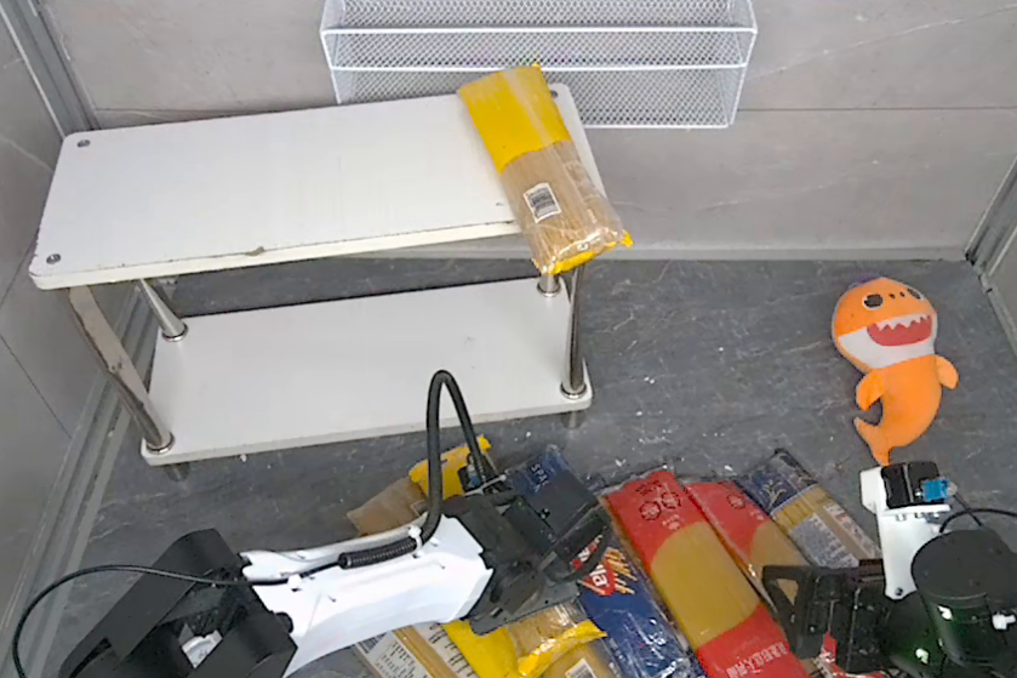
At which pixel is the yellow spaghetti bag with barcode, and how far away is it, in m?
(564, 218), 0.730 m
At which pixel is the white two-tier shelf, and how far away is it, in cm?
(301, 283), 121.0 cm
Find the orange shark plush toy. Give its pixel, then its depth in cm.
(885, 328), 104.6 cm
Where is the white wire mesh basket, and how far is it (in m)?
(675, 63), 0.899 m
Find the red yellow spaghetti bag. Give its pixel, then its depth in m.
(761, 677), 0.807 m
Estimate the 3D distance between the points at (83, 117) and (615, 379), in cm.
72.2
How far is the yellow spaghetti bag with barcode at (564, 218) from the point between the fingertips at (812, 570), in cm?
34.9
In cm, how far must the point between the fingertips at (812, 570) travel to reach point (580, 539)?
19.0
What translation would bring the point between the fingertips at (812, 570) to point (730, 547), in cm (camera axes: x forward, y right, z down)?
18.7, -2.3, 2.7
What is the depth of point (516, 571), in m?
0.635
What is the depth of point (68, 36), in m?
1.010
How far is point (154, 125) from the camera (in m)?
0.874
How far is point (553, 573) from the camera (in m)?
0.799
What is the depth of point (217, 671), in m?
0.448
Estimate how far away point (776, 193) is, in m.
1.202
